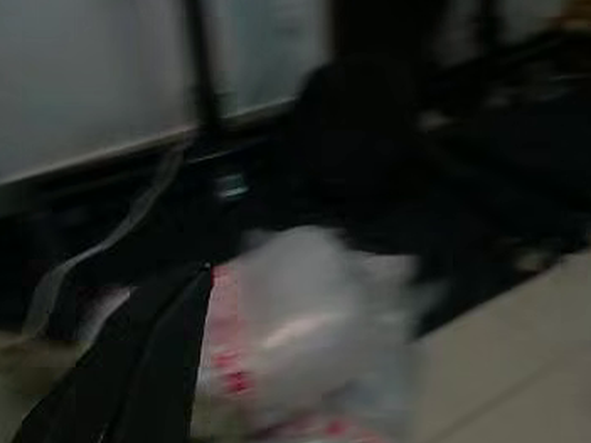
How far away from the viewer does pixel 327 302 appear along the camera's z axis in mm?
923

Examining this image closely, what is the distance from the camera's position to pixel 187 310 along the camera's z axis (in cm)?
10.3

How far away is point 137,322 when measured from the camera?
0.305 ft

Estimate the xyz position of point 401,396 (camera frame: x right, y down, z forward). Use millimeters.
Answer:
(154, 254, 995)

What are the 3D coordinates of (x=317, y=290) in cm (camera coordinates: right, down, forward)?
(3.0, 9.3, 93.3)

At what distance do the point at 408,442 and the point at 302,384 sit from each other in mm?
190

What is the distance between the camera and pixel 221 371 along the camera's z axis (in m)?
0.887

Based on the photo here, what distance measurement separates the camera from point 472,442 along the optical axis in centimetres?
94.7

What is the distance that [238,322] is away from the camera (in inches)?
36.93

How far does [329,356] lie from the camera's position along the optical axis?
90.0 centimetres

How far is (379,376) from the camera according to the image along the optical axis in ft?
3.155

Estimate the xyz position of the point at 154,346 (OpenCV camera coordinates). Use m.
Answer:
(-0.018, 0.016, 0.090)

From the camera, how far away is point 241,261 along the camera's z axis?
3.327 ft
